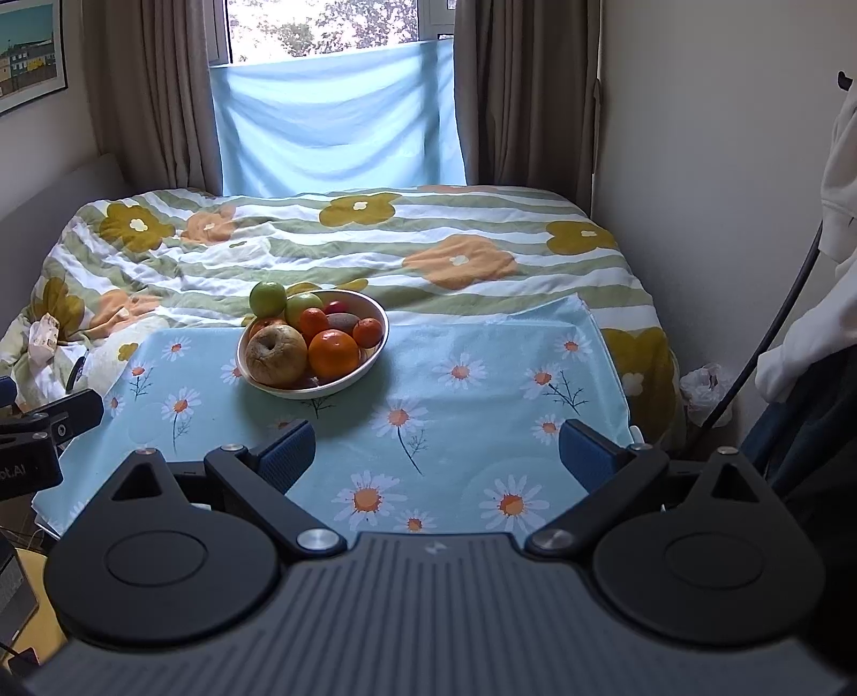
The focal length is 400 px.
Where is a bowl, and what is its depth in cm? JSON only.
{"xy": [361, 305], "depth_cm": 54.8}
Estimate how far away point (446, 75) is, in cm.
145.1
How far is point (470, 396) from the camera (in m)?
0.452
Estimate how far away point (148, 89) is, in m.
1.172
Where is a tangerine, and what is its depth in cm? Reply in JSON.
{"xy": [335, 354], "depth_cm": 44.1}
